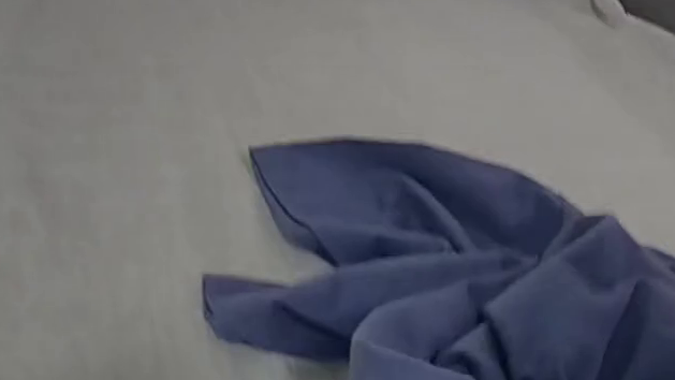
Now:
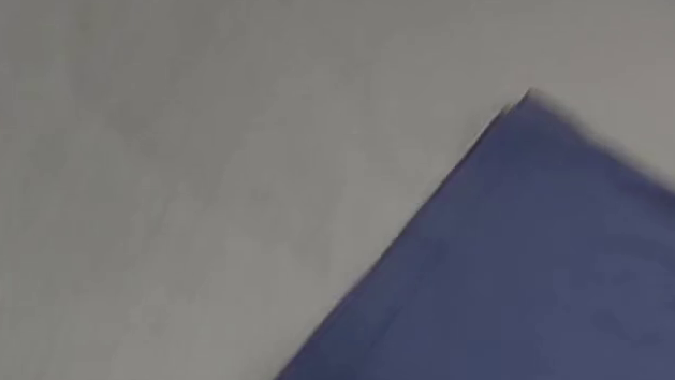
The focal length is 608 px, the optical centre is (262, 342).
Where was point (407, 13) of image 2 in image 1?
out of view
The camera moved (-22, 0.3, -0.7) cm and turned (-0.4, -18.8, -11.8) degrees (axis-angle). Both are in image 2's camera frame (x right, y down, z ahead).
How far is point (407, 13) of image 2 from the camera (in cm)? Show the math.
Same point in image 1: out of view, so can't triangulate
Depth by eye ~ 49.3 cm
